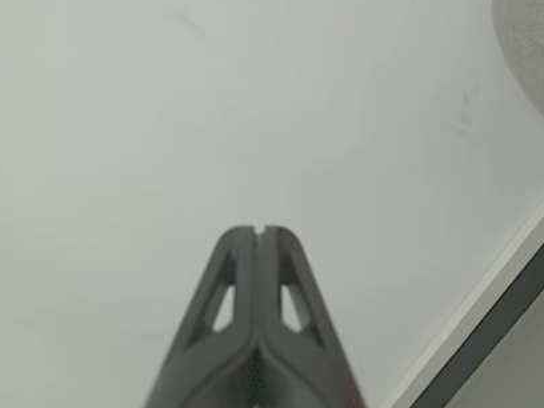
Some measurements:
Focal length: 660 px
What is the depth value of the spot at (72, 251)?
around 627 millimeters

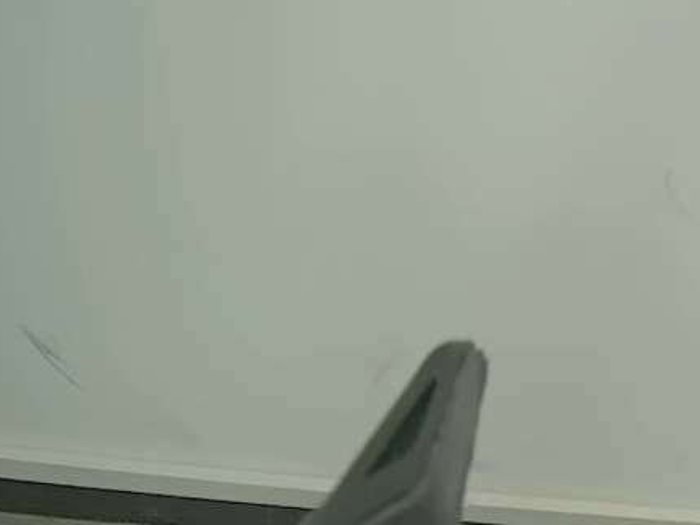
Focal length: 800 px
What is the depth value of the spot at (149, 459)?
around 727 millimeters

